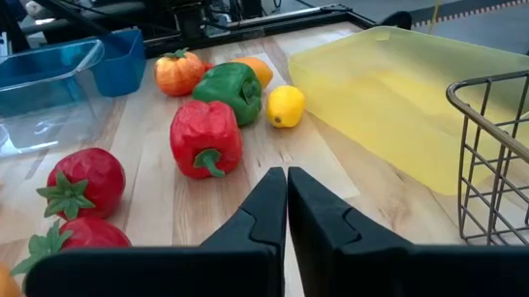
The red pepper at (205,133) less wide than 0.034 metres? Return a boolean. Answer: False
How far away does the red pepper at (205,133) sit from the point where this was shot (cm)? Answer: 29.8 centimetres from the camera.
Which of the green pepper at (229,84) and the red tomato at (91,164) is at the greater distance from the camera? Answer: The green pepper, it's more distant.
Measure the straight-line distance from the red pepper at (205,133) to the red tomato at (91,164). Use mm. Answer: 107 millimetres
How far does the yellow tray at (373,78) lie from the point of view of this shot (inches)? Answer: Looks like 18.8 inches.
